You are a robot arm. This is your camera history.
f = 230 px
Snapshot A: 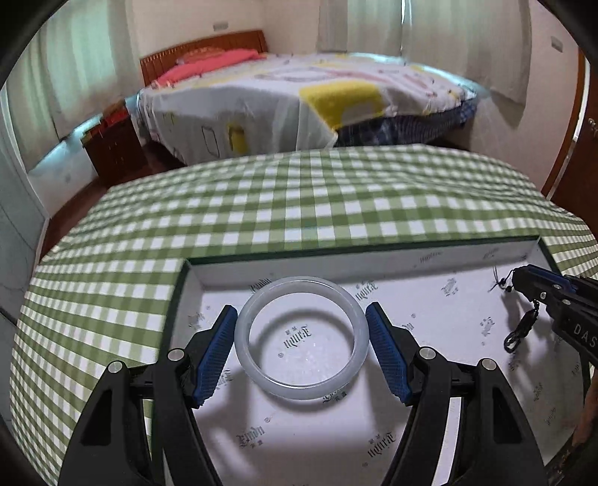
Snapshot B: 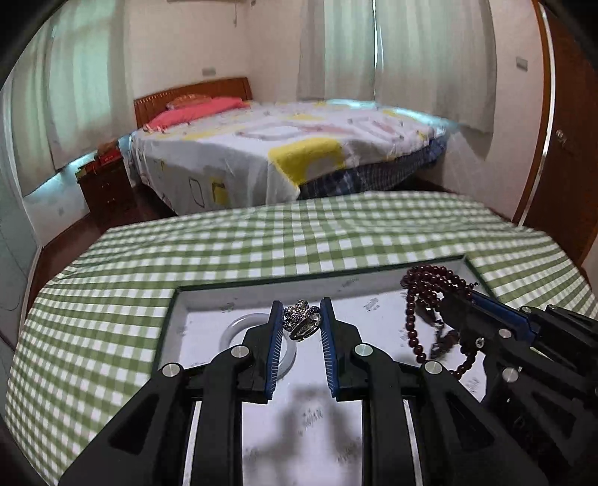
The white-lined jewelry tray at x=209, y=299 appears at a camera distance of 0.218 m.
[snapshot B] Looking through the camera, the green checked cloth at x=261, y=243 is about 0.312 m away.
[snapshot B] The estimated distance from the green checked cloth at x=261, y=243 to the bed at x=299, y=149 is 0.267 m.
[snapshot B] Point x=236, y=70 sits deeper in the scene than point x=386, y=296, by 1.775 m.
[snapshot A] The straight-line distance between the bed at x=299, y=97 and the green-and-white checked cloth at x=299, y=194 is 0.203 m.
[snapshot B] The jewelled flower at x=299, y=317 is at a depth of 0.116 m.
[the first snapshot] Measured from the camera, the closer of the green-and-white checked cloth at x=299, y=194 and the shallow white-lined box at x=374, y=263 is the shallow white-lined box.
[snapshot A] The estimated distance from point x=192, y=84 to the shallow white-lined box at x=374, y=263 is 1.107 m.
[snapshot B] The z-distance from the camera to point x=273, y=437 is 0.129 m.
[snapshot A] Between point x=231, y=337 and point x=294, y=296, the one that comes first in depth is point x=231, y=337.
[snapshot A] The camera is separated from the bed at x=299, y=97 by 0.314 m.
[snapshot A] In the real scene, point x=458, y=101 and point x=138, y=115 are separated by 2.388 m, point to point.
